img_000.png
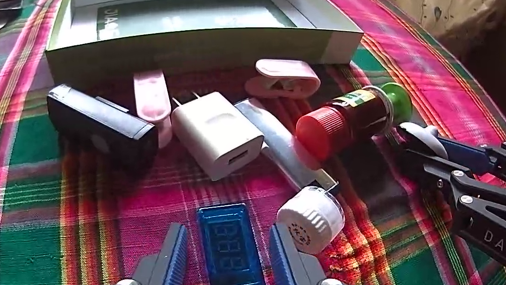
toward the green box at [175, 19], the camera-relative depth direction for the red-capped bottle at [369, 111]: farther
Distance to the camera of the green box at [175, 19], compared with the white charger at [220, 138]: farther.
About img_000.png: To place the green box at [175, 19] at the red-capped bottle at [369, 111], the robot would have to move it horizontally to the right in the image.
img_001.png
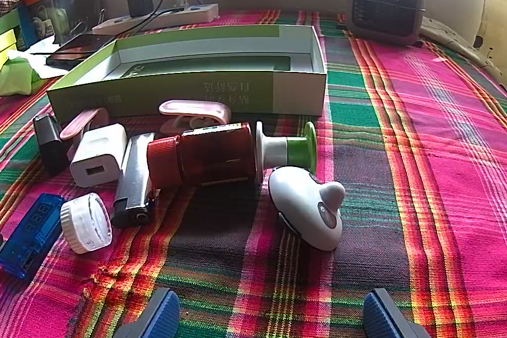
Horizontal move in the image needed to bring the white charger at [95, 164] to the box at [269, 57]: right.
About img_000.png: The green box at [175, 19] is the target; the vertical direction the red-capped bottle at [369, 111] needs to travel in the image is up.
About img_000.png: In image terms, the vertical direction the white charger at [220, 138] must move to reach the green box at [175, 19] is up.
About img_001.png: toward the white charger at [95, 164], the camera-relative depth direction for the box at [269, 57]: closer
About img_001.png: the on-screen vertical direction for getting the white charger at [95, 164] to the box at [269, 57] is up
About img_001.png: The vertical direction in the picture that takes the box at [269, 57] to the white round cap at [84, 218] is down.
